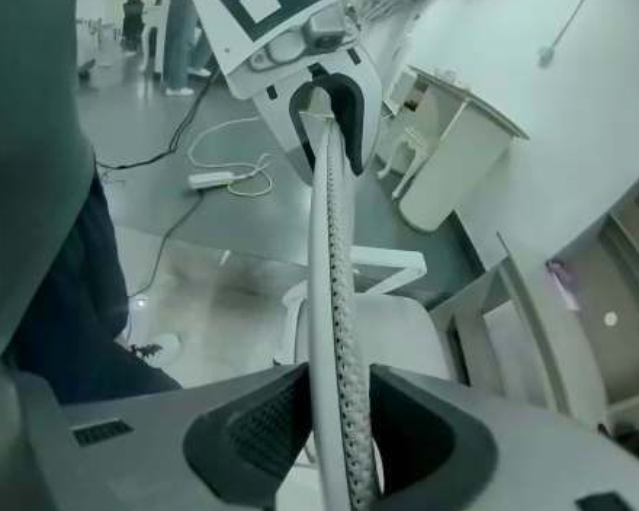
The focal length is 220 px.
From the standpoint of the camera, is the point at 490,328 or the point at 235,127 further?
the point at 235,127

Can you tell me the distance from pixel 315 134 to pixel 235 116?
644 millimetres

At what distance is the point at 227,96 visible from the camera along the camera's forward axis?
5.576ft

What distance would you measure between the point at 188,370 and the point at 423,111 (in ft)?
6.433

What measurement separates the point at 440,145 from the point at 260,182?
3.147 feet

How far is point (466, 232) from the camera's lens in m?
1.240

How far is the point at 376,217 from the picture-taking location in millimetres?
1184

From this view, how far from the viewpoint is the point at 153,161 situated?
3.127 feet

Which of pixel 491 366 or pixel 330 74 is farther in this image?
pixel 491 366

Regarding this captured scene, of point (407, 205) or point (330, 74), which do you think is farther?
point (407, 205)

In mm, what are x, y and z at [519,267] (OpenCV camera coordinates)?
(613, 39, 514)

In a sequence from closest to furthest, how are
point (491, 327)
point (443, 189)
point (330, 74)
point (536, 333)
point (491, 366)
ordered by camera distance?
point (330, 74)
point (536, 333)
point (491, 366)
point (491, 327)
point (443, 189)

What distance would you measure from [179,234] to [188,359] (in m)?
0.469

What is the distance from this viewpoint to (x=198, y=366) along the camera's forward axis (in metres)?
0.730

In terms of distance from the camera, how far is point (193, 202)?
869 millimetres

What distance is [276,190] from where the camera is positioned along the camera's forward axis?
105.7 centimetres

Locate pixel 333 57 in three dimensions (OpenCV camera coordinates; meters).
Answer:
(0.006, -0.146, 0.128)

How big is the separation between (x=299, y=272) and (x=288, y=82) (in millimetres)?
762

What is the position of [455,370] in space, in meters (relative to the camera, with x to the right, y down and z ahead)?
(0.693, 0.608, 0.927)

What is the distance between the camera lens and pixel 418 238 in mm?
1176

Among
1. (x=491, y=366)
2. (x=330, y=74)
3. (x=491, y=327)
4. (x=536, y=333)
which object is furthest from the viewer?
(x=491, y=327)

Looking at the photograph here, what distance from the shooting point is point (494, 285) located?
71.3cm

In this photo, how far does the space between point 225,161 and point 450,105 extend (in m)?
1.460
